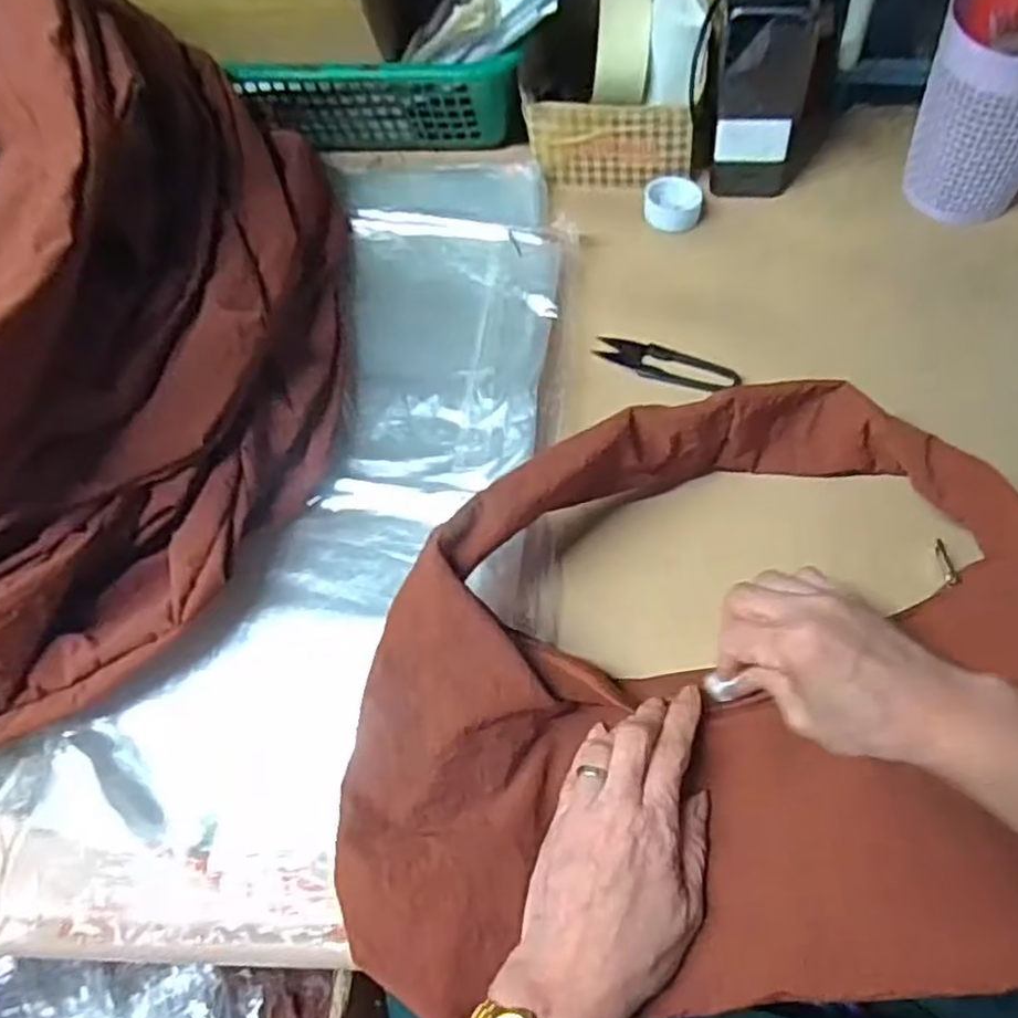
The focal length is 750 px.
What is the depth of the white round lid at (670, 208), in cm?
55.0
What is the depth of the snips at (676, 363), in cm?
50.4
